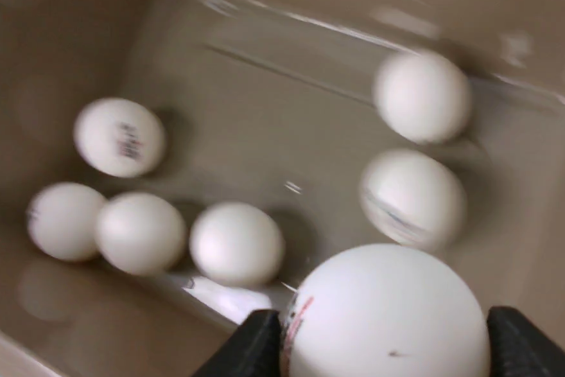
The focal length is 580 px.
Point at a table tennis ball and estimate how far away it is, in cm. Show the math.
Position in the image: (386, 331)
Edges: (283, 333), (486, 333)
Size in the image = 486 - 283 = 203 px
Physical size: about 3.7 cm
Depth = focal length * physical size / size in the image = 580 * 3.7 / 203 = 10.6 cm
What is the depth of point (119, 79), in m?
0.328
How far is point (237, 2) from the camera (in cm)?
33.5
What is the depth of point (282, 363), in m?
0.107
